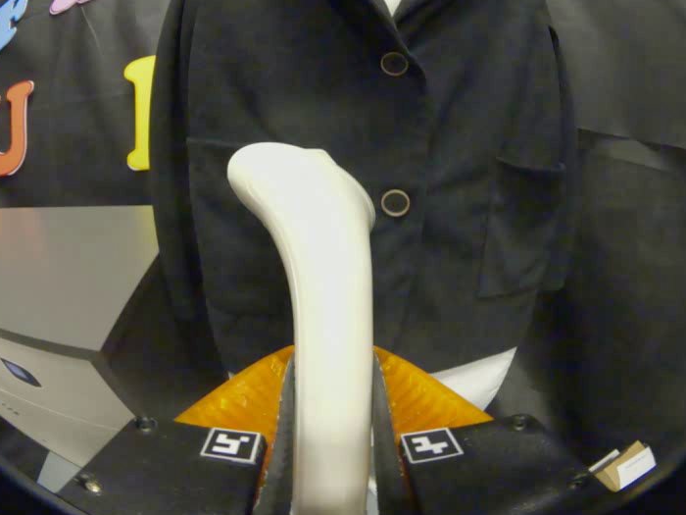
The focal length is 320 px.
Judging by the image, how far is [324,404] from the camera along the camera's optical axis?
105 mm

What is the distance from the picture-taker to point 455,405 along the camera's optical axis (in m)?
0.093

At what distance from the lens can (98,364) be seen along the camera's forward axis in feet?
0.537

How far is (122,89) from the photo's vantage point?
0.504 m

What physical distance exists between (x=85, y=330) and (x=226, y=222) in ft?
0.536

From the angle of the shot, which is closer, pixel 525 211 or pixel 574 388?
pixel 525 211

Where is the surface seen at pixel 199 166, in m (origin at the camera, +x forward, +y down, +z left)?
(0.210, -0.076, 0.108)

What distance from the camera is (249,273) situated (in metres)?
0.245

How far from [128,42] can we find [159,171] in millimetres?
643

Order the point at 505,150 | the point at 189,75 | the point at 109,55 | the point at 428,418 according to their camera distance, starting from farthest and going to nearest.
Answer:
the point at 109,55, the point at 505,150, the point at 189,75, the point at 428,418

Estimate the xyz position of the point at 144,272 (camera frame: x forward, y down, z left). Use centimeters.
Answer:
(27.3, 2.3, 19.9)

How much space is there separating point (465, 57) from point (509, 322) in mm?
307

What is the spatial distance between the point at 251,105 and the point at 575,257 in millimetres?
636

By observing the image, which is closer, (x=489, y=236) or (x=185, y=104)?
(x=185, y=104)

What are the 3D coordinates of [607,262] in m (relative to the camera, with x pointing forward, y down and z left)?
(0.439, 0.030, -0.499)

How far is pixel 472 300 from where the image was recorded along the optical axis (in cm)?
28.3

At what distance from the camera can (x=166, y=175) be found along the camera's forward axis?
23.3 cm

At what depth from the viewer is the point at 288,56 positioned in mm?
185

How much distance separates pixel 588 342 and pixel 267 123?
722 millimetres

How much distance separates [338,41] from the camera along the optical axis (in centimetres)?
18.3

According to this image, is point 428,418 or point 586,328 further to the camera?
point 586,328

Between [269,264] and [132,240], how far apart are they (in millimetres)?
224

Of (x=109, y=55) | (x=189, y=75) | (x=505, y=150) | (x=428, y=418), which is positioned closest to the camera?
(x=428, y=418)
